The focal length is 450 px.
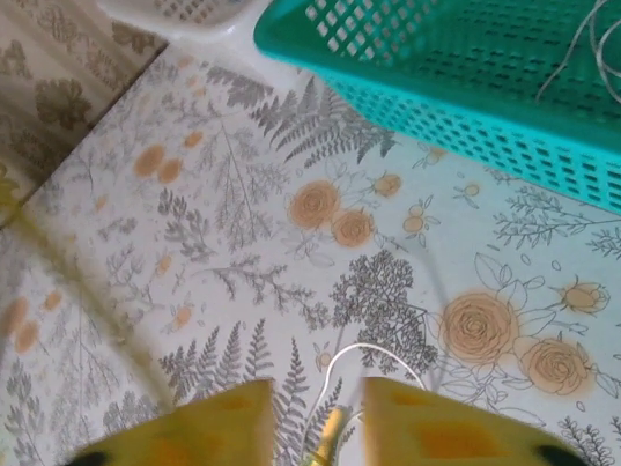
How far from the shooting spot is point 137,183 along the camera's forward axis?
45.4 cm

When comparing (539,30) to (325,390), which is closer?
(325,390)

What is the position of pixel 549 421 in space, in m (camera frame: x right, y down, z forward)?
(0.113, 0.089, 0.211)

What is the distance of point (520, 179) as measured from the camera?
10.81 inches

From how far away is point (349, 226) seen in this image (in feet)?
1.032

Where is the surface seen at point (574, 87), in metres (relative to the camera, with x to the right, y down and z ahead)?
(0.167, -0.092, 0.282)

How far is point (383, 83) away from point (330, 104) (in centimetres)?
17.3

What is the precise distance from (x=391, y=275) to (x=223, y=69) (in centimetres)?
31.9

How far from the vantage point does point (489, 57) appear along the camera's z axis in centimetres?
32.4

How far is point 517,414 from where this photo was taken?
219 mm

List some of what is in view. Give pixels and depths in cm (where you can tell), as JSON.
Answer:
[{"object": "white cable", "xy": [378, 348]}, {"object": "teal basket", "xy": [437, 96], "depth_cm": 19.5}, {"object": "table", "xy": [229, 217], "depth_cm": 37.1}]

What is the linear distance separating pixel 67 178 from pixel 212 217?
0.819 feet

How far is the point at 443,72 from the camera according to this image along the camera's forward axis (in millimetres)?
338

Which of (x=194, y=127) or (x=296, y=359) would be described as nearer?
(x=296, y=359)

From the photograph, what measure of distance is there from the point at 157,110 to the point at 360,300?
0.346m

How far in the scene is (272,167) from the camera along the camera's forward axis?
0.377 metres

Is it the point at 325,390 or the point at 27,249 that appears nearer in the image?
the point at 325,390

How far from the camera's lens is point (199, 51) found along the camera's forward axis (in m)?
0.471
